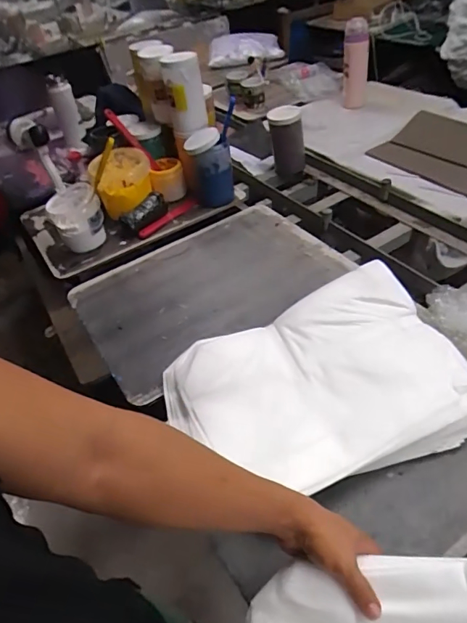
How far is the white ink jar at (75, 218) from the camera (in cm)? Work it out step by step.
Opposite edges: (61, 190), (98, 248)
Physical size ≈ 17.6 cm
Apparent size = √((98 - 61)² + (248 - 190)²) = 69 px
Focal length ≈ 450 px
Distance from the camera = focal length × physical size / apparent size = 450 × 17.6 / 69 = 114.8 cm
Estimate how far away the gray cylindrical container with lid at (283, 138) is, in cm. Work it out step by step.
Opposite edges: (282, 105), (294, 179)
Physical size ≈ 21.9 cm
Apparent size = √((294 - 282)² + (179 - 105)²) = 75 px
Distance from the camera = focal length × physical size / apparent size = 450 × 21.9 / 75 = 131.4 cm
